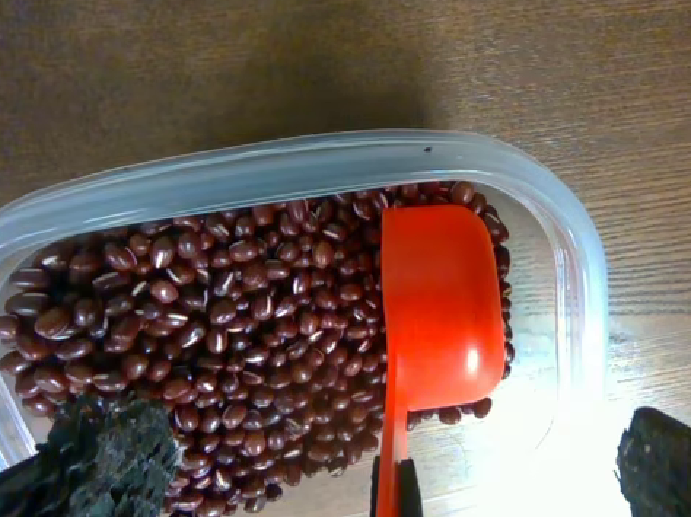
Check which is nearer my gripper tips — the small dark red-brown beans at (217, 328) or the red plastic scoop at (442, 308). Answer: The red plastic scoop.
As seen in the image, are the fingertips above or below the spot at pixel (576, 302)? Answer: Below.
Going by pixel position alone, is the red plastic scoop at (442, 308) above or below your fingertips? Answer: Above.
